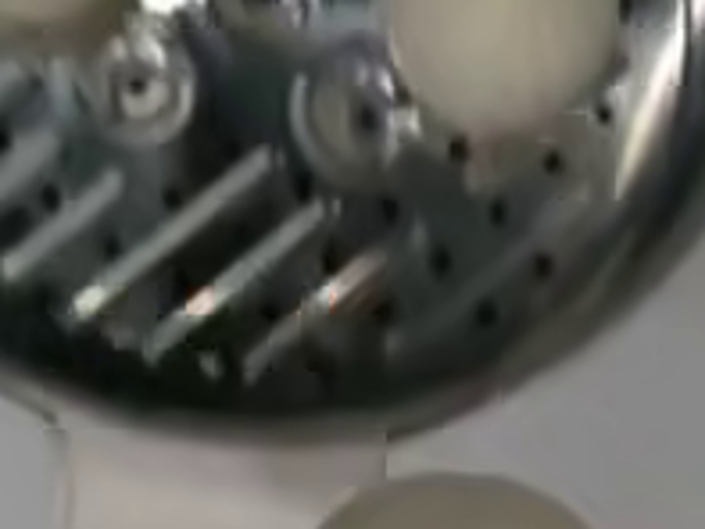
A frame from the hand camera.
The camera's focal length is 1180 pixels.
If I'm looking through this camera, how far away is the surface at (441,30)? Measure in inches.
13.9 inches.
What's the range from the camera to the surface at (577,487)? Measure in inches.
19.9 inches.
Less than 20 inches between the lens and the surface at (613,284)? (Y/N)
Y.
